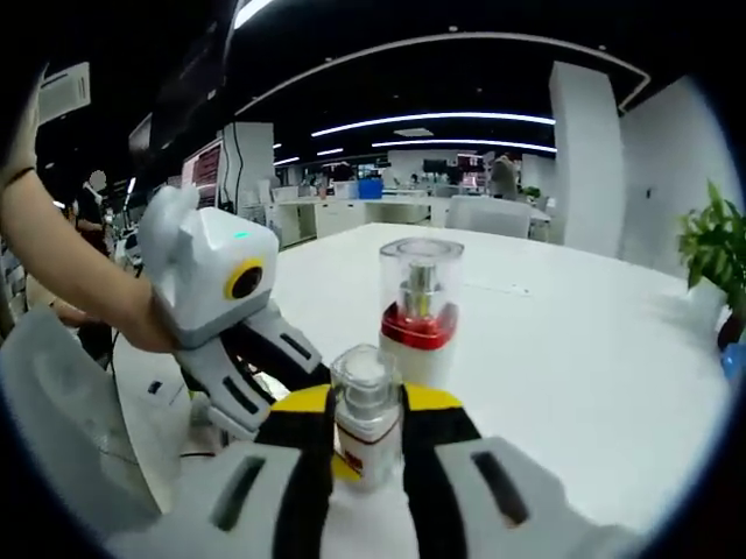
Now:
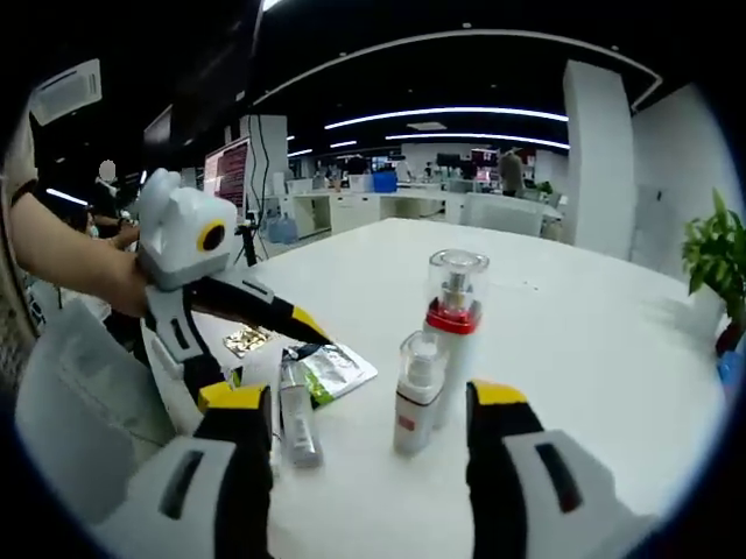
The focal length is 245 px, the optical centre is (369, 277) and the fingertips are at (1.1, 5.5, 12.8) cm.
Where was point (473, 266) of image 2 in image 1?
[441, 255]
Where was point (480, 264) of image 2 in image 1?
[451, 254]
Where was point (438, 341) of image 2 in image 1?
[394, 361]
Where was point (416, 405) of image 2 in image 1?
[362, 443]
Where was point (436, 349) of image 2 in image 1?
[385, 372]
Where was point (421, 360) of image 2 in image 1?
[360, 387]
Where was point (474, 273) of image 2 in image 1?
[443, 264]
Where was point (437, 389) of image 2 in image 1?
[391, 420]
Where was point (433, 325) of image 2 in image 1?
[392, 338]
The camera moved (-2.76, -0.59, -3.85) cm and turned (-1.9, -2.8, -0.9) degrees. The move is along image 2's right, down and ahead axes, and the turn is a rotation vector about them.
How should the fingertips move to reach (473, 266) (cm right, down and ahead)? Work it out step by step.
In image 1: (441, 255)
Lens distortion: too large to triangulate
Estimated depth ≈ 15.0 cm
Right of the camera ≈ 6.8 cm
Down from the camera ≈ -0.7 cm
Offset = (right, down, depth) - fingertips = (6.8, -0.7, 15.0) - (1.1, 5.5, 12.8) = (5.7, -6.2, 2.2) cm
Between the fingers? no
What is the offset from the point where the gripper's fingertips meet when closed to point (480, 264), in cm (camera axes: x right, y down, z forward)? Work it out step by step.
In image 1: (451, 254)
Lens distortion: small
With the camera's turn undone = (451, 254) rotated by (1.9, 2.8, 0.9) degrees = (465, 247)
Shift in y = 247 - 264 = -17 px
Pixels from centre = 247 - 277 = -30 px
Depth = (focal length · move down - pixels from centre · move ahead) / shift = (245 · (-0.59) - (-30) · (-3.85)) / (-17) = (-144.55 - 115.5) / (-17) = -260.05 / (-17) = 15.3 cm
Right of the camera ≈ 7.6 cm
Down from the camera ≈ -0.8 cm
Offset = (right, down, depth) - fingertips = (7.6, -0.8, 15.3) - (1.1, 5.5, 12.8) = (6.5, -6.3, 2.5) cm
Between the fingers? no
